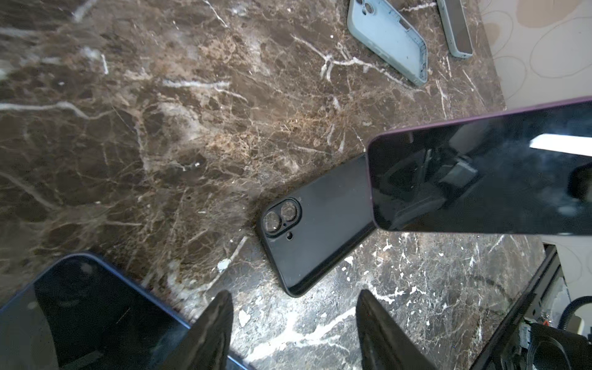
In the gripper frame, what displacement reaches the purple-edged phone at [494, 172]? 119 millimetres to the right, 39 millimetres up, 48 millimetres forward
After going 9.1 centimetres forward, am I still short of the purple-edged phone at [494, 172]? no
